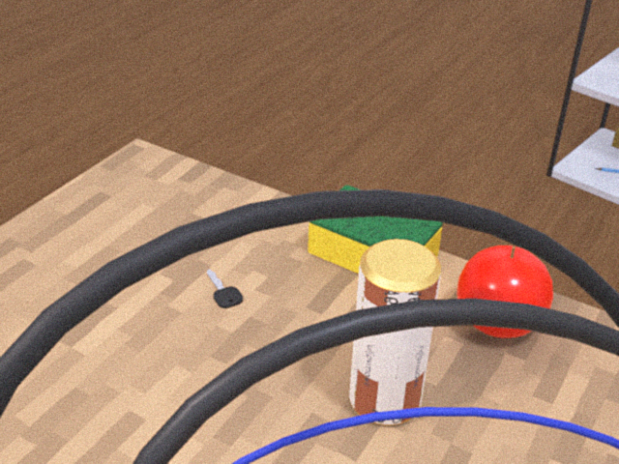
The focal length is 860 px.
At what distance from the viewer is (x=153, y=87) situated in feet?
7.803

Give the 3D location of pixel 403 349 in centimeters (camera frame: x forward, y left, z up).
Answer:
(57.4, -6.3, -7.8)

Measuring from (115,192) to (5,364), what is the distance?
613mm

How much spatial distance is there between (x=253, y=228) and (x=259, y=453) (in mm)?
84

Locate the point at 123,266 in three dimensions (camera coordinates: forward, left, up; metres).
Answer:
(0.264, 0.057, -0.010)

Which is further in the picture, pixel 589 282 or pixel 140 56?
pixel 140 56

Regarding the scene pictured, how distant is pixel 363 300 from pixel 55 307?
13.00 inches

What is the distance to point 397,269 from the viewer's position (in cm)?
55.5

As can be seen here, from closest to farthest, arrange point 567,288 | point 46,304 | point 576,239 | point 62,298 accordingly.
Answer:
point 62,298 → point 46,304 → point 567,288 → point 576,239

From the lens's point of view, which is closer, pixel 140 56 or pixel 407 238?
pixel 407 238

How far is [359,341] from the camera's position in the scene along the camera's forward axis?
590 millimetres

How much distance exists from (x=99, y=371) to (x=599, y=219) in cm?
151.0

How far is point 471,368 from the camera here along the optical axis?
67.2 cm

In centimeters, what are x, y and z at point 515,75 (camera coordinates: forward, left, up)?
(249.5, -59.6, 45.1)

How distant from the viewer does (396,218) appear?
0.760 metres

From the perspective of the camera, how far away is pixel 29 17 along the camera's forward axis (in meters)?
2.733

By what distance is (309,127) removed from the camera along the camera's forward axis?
7.304 feet

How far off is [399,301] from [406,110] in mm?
1812

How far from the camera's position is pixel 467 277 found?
67.9cm

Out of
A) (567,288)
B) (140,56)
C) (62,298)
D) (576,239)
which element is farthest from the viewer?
(140,56)

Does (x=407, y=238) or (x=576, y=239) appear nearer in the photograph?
(x=407, y=238)

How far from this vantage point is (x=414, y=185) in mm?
2022

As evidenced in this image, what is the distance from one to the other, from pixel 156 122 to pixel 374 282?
176.0 cm
